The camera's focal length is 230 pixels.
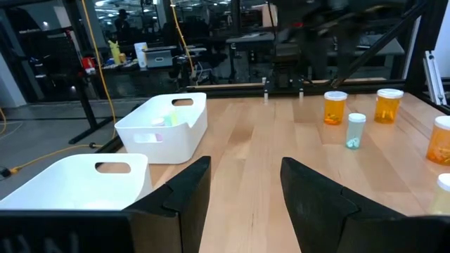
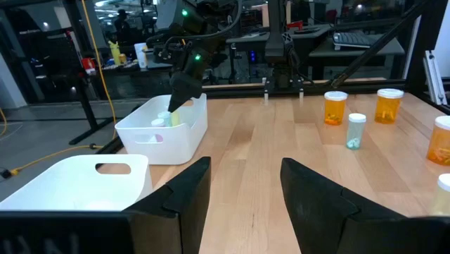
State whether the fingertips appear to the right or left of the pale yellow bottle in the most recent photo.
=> Left
